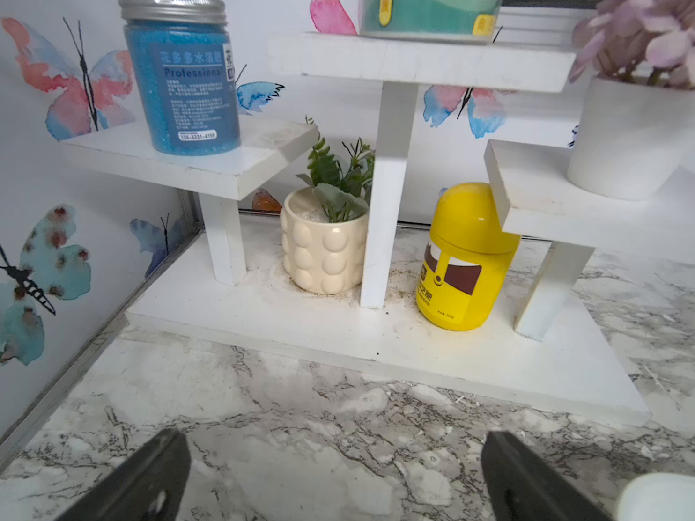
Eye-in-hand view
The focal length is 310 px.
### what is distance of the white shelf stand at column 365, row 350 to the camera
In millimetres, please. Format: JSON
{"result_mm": 278}

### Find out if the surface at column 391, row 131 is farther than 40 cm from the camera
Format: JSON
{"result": false}

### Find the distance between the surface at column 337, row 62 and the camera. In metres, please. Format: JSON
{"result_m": 0.158}

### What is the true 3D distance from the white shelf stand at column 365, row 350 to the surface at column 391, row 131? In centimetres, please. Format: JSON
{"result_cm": 16.9}

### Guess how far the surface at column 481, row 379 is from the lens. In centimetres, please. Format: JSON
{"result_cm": 26.5}

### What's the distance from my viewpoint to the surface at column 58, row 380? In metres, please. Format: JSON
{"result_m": 0.270}

